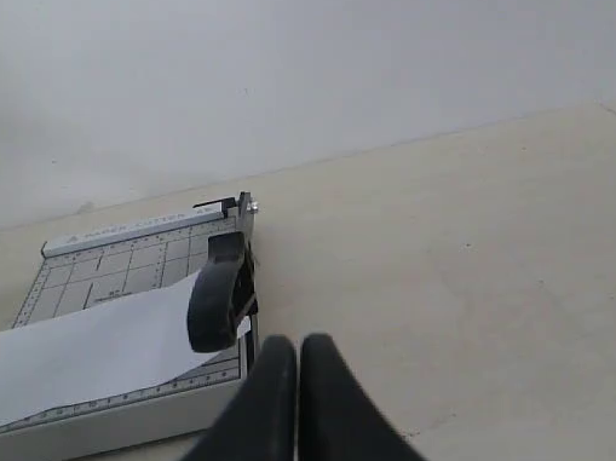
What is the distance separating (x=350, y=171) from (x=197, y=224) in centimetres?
19.4

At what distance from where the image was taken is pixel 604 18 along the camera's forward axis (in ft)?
2.050

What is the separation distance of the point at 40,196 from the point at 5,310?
0.174 m

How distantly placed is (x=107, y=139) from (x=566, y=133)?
486 millimetres

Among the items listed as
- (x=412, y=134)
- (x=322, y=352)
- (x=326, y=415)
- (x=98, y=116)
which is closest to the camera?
(x=326, y=415)

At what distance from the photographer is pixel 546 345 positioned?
0.387m

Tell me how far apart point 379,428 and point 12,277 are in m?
0.583

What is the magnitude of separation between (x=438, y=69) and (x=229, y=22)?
226mm

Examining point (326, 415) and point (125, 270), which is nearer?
point (326, 415)

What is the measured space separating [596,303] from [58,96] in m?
0.528

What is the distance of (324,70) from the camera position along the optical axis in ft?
2.050

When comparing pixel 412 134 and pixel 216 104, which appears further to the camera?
pixel 412 134

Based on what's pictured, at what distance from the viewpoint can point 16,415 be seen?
36.6 centimetres

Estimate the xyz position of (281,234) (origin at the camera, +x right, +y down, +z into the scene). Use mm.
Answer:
(-25, 3, 561)

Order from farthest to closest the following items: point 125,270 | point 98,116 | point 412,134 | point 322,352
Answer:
point 412,134, point 98,116, point 125,270, point 322,352

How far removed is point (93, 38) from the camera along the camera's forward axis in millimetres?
585

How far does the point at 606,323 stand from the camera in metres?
0.394

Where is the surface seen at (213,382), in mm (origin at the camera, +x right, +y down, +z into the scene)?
(-56, 90, 359)

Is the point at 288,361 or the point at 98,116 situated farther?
the point at 98,116

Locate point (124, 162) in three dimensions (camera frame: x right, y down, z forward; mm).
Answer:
(-204, -75, 660)

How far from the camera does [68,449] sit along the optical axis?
36.6cm

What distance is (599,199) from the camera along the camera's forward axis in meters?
0.514

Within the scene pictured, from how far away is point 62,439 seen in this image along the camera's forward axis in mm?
362
